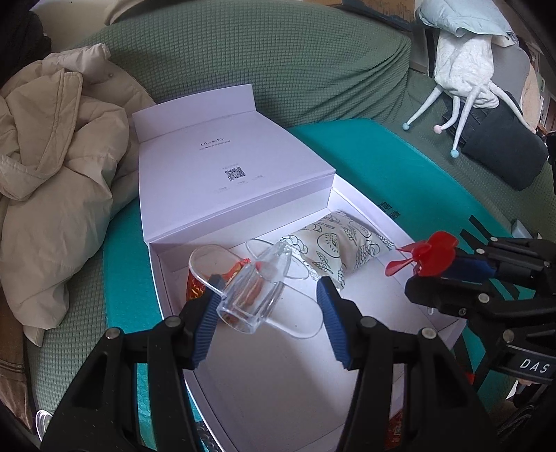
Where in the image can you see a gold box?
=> I can't see the gold box here.
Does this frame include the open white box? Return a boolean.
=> True
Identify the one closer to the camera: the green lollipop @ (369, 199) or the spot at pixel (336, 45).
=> The camera can't see the green lollipop from here.
